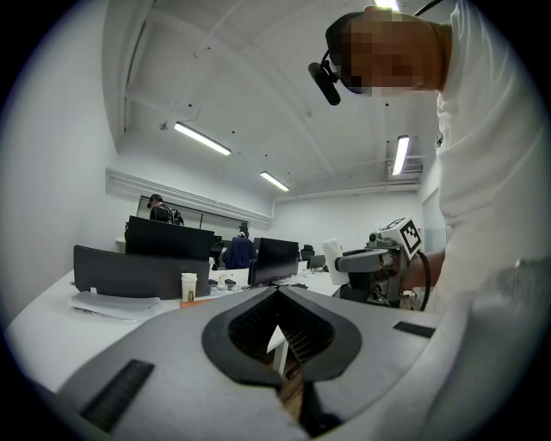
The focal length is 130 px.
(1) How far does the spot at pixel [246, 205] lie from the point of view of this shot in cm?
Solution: The depth is 450 cm.
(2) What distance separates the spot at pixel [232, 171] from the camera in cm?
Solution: Roughly 412 cm from the viewpoint.
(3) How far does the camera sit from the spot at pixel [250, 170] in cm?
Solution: About 416 cm from the camera.
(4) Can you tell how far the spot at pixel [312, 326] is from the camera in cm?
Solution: 6 cm or so.
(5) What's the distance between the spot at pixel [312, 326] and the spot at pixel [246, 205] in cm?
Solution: It's about 460 cm.
